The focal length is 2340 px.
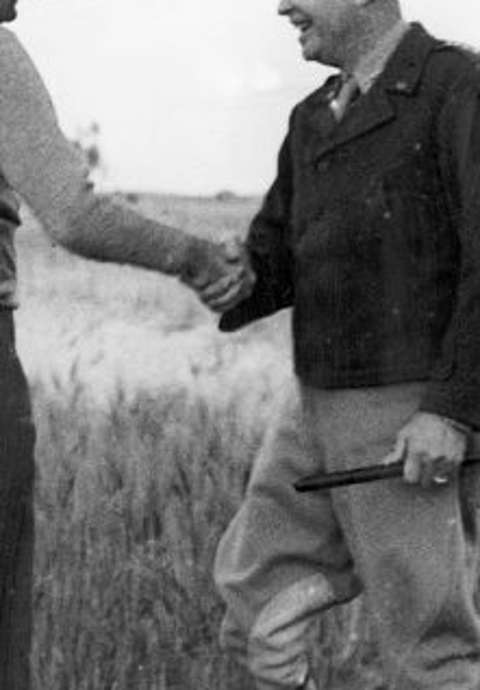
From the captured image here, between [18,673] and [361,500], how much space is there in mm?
655

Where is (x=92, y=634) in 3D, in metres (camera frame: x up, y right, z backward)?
(-0.58, -0.29, -4.67)

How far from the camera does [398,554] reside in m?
3.75

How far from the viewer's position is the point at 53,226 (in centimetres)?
370

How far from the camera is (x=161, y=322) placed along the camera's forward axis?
957 cm

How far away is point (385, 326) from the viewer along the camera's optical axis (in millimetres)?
3790

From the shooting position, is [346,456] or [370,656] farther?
[370,656]

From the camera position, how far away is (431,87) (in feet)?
12.4

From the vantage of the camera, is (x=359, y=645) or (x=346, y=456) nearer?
(x=346, y=456)

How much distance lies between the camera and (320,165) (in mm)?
3901

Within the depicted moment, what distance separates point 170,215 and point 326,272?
22.2ft

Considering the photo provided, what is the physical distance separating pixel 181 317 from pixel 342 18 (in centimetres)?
584

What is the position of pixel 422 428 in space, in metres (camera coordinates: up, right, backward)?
(-0.13, 0.29, -3.69)

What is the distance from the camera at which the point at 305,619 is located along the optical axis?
3964 mm

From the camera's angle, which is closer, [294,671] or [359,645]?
[294,671]

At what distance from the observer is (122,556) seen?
5.33 m

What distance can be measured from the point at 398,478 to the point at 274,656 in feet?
1.35

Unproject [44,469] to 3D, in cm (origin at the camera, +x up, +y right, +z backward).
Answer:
(-33, -51, -609)

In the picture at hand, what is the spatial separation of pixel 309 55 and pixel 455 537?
83 centimetres

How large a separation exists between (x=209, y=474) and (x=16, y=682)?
2.12m

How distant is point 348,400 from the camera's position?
3.84 meters
